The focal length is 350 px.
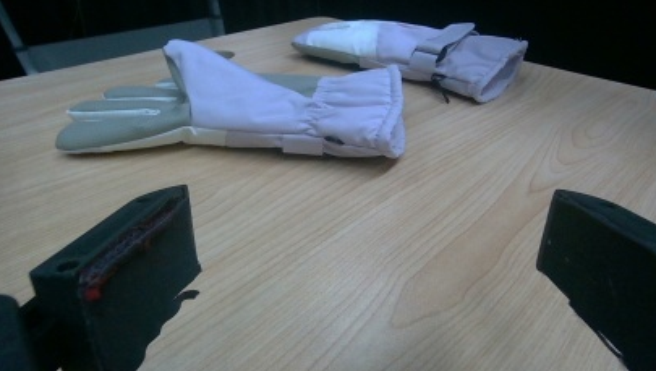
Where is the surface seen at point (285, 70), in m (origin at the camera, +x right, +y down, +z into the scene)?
(-0.047, -0.128, 0.393)

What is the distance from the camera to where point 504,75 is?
323 millimetres

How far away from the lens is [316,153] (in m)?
0.232

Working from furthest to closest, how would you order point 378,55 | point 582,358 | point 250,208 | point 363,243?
point 378,55
point 250,208
point 363,243
point 582,358

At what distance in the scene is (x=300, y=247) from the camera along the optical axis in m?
0.177

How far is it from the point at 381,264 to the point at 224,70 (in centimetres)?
17.7

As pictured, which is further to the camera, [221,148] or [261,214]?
[221,148]

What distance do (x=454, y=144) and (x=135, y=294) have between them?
235mm

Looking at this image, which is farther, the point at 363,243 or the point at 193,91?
the point at 193,91

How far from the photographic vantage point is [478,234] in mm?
182

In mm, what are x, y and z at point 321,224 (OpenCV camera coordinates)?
(-3, 21, 190)

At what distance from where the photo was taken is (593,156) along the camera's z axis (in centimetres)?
23.8

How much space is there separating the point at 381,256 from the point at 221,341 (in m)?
0.080

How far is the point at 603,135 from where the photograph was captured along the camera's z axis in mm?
259

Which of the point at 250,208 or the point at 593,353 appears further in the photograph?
the point at 250,208

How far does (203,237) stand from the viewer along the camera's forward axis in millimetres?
184

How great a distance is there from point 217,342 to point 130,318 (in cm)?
8.3

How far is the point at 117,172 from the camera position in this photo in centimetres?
23.4

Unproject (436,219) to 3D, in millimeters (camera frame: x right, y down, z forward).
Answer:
(59, 19, 192)

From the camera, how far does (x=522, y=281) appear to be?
0.157 m

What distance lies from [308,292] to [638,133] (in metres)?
0.277

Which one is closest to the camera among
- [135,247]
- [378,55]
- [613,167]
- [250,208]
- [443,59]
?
[135,247]

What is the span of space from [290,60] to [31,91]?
268 millimetres
